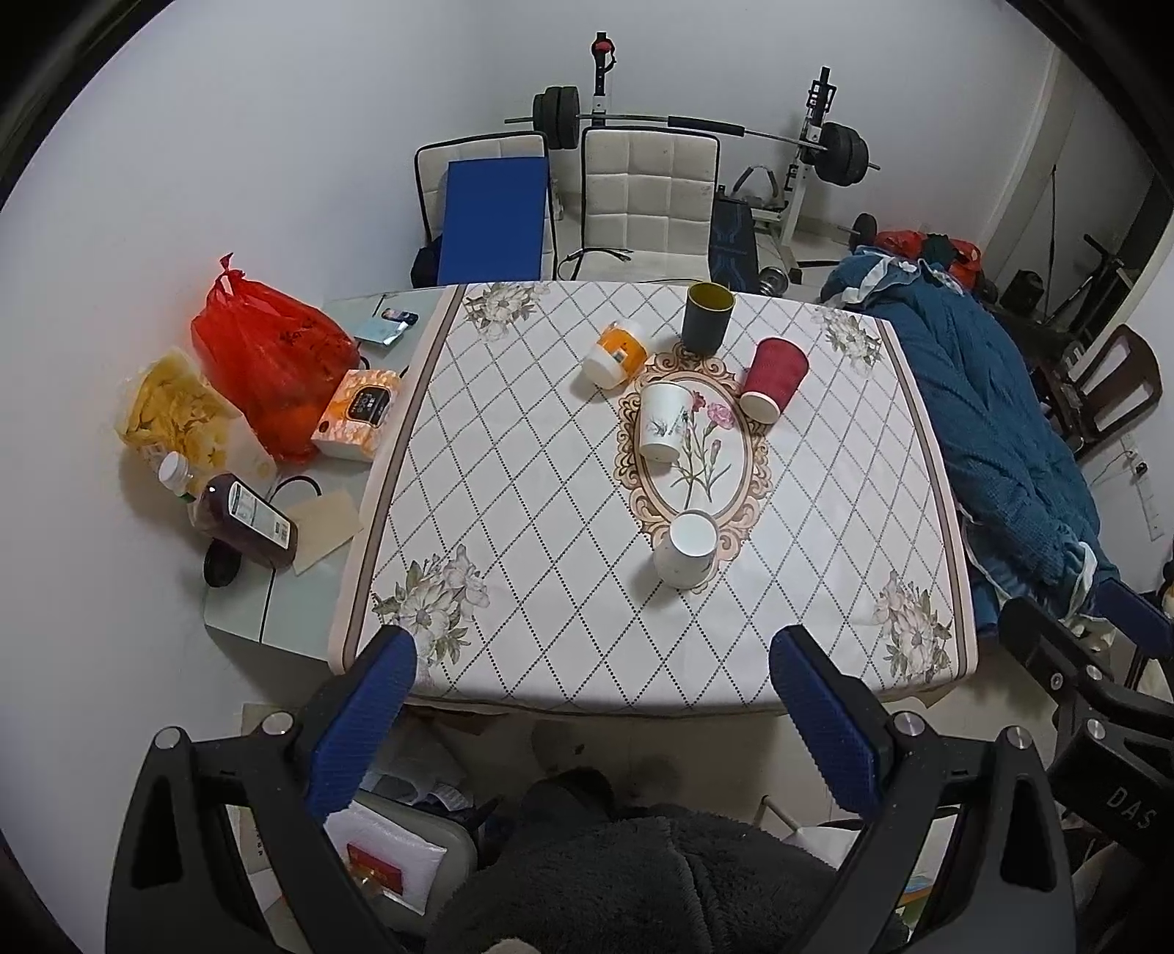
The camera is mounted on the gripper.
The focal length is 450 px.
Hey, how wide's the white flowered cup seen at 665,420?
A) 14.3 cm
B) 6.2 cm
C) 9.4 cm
B)
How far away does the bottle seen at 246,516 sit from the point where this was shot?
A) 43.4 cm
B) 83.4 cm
A)
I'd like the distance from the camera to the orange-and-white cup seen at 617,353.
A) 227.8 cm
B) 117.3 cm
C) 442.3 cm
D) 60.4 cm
D)
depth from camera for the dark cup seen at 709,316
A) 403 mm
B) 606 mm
B)
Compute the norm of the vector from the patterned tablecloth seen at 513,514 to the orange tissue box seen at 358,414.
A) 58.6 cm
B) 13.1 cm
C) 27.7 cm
C)
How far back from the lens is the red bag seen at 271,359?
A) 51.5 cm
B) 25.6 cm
A)
